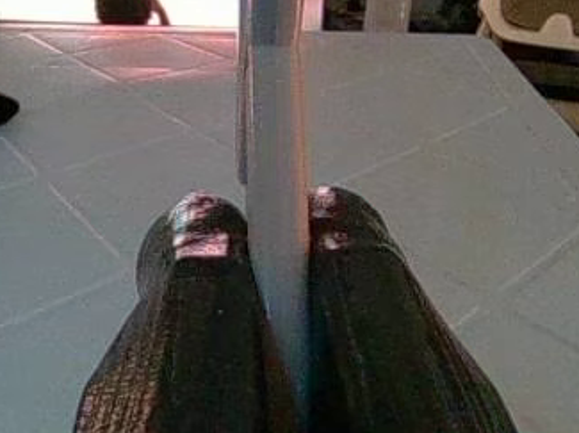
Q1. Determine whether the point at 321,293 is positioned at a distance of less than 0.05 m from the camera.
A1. no

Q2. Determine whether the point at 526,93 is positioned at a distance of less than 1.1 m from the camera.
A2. yes

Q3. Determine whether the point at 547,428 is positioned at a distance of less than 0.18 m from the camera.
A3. no

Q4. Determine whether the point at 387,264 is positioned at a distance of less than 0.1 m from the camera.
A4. yes

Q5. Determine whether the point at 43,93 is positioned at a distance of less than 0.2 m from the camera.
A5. no

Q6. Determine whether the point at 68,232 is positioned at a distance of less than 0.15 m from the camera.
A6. no

